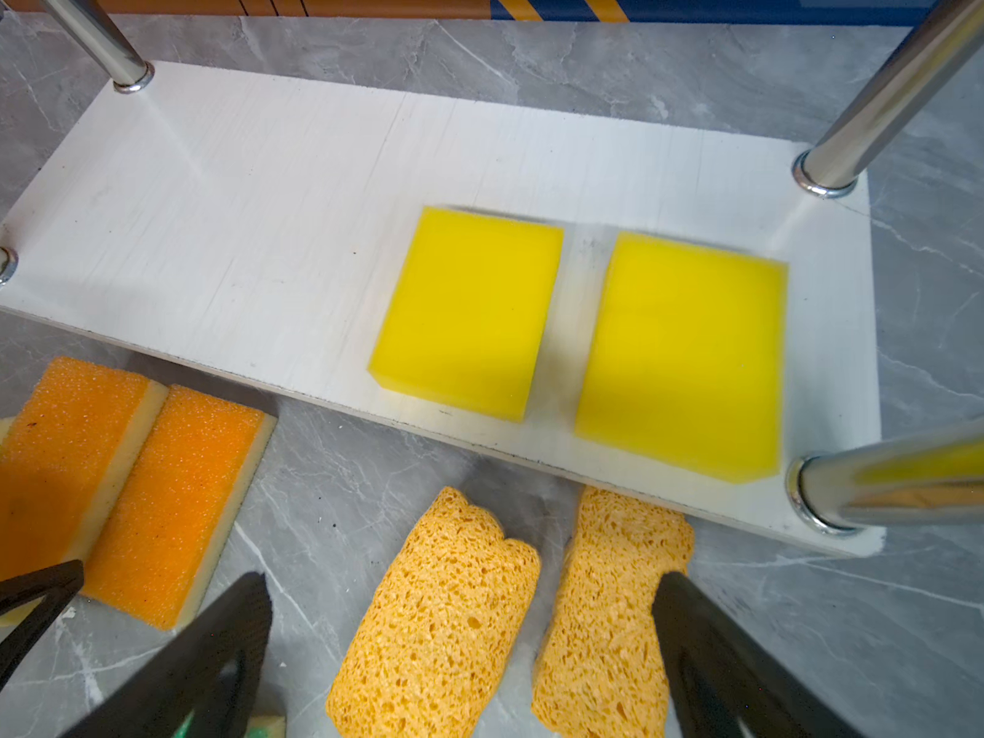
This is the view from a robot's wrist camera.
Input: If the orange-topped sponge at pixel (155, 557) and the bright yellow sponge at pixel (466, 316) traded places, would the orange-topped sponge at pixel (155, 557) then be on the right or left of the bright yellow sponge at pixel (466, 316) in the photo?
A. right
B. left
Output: A
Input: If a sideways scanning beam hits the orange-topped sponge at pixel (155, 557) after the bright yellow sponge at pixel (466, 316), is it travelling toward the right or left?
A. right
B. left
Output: B
